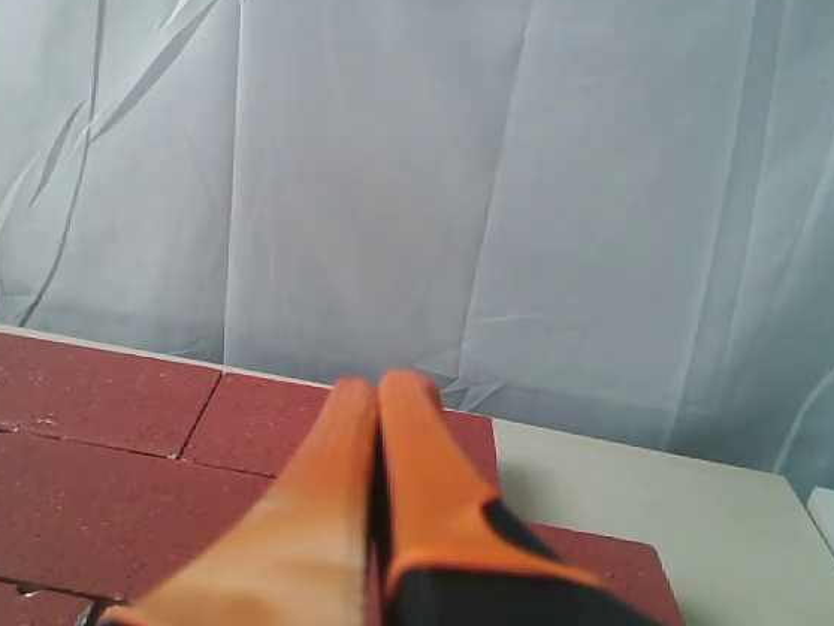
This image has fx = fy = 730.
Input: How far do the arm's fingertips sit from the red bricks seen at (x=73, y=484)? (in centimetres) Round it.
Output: 45
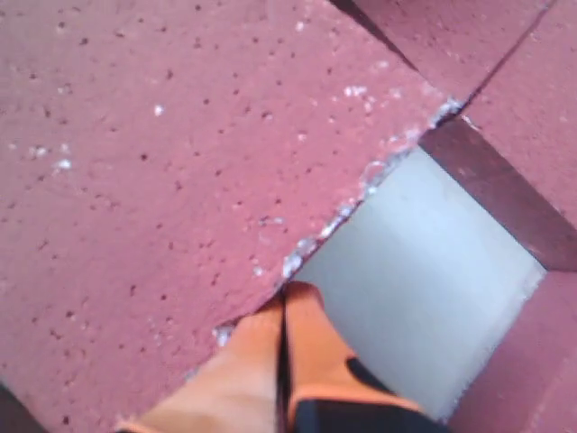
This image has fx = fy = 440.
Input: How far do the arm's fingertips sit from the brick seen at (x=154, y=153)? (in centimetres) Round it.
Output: 5
